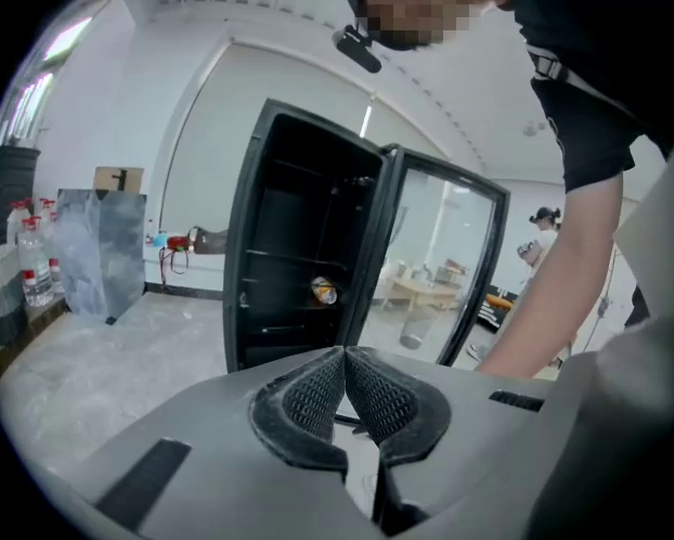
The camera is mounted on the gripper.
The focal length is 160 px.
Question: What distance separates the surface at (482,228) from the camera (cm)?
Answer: Depth: 40.1 centimeters.

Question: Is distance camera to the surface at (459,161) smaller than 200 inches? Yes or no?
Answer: Yes

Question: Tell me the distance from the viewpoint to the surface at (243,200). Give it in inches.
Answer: About 12.1 inches from the camera.

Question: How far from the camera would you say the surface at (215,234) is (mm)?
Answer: Roughly 1228 millimeters from the viewpoint.

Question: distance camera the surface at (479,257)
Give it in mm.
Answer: Around 420 millimeters.

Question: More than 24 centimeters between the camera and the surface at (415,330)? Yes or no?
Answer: Yes

